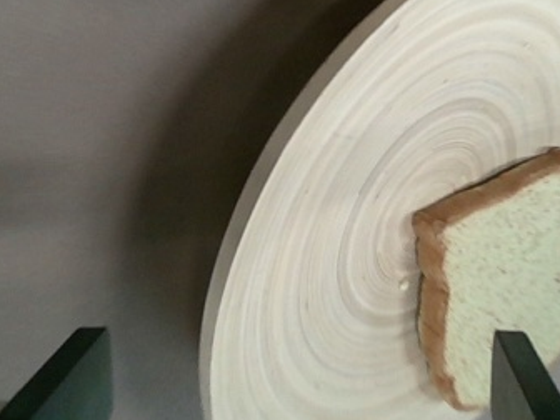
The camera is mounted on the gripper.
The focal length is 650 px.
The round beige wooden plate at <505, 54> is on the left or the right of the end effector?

right

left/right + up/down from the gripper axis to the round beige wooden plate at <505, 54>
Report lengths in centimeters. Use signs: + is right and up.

(8.8, 8.3)

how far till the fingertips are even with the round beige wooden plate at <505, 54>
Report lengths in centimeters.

15.2

